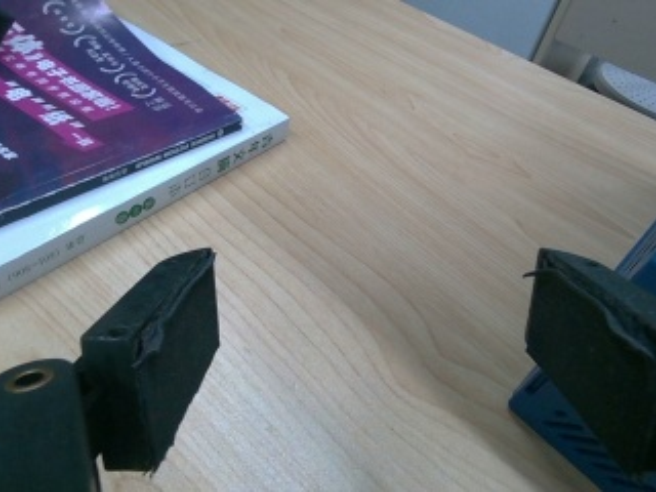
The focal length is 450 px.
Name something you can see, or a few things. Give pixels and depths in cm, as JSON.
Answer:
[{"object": "white book", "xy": [121, 212], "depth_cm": 20.6}]

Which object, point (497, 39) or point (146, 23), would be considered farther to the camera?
point (497, 39)

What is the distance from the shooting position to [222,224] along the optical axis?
0.225 metres

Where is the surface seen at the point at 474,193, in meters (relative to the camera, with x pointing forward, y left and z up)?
(0.272, -0.090, 0.032)

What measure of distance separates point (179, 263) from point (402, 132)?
0.816ft

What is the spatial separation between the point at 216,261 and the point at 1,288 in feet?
0.276

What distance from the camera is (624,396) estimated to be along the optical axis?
70mm

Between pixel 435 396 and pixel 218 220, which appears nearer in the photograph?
pixel 435 396

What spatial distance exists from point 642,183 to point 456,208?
15.6 cm

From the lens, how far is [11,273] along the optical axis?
0.177 meters

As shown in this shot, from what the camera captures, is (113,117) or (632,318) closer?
(632,318)

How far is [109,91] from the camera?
248 mm

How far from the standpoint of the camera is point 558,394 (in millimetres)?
154

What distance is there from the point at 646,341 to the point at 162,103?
247 mm

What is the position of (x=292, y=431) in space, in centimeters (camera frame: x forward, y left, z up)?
(16.0, 1.3, -6.7)

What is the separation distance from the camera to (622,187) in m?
0.300

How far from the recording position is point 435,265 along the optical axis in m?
0.226

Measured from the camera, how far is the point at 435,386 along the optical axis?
0.589ft
